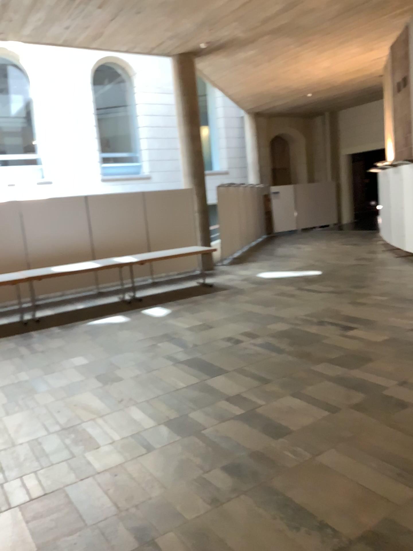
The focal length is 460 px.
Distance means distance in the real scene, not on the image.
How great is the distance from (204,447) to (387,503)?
3.73ft

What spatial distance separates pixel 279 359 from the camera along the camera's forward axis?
14.7 ft

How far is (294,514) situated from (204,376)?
6.62 feet

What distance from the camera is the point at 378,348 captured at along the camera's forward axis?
4.48m

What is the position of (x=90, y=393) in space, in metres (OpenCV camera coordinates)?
(-1.01, 1.09, 4.06)

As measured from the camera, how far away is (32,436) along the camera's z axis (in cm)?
338

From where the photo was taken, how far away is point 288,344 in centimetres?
489

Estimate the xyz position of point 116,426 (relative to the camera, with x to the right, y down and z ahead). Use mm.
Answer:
(-659, 1155, 3410)

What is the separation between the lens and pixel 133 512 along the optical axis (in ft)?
7.95

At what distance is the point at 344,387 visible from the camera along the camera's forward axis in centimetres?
370

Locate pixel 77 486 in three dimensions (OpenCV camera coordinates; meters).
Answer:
(-0.75, 1.27, 2.71)

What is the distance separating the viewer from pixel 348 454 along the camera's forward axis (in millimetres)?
2760

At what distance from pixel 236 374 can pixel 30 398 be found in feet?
6.05

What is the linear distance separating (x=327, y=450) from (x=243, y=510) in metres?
0.74

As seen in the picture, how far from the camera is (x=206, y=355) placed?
15.9 feet

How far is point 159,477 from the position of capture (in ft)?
8.85
